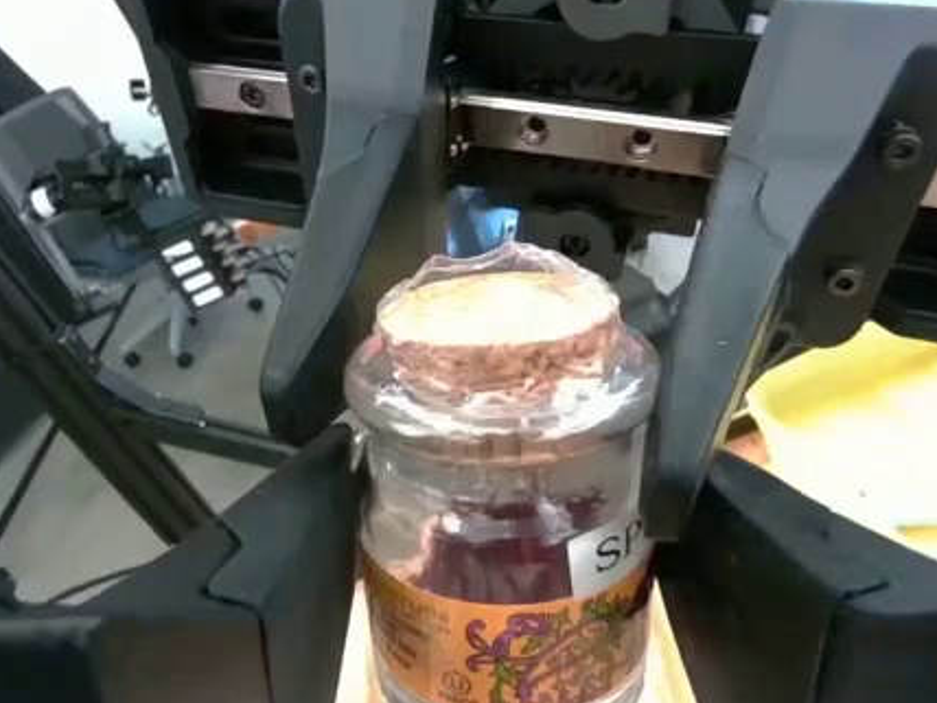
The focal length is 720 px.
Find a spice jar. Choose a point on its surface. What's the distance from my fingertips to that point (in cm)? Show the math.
Where the fingertips would meet: pixel (515, 462), depth ≈ 10.9 cm
Spice jar: pixel (502, 371), depth ≈ 7.5 cm
Ahead = object depth - fingertip depth = 7.5 - 10.9 = -3.4 cm
Right of the fingertips ≈ -0.5 cm
Down from the fingertips ≈ -1.5 cm
Straight-line distance = sqrt(ahead^2 + right^2 + down^2) = sqrt((-3.4)^2 + (-0.5)^2 + (-1.5)^2) = 3.7 cm
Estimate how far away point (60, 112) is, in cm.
289.1
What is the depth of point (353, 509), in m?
0.09
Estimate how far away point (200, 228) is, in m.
1.61
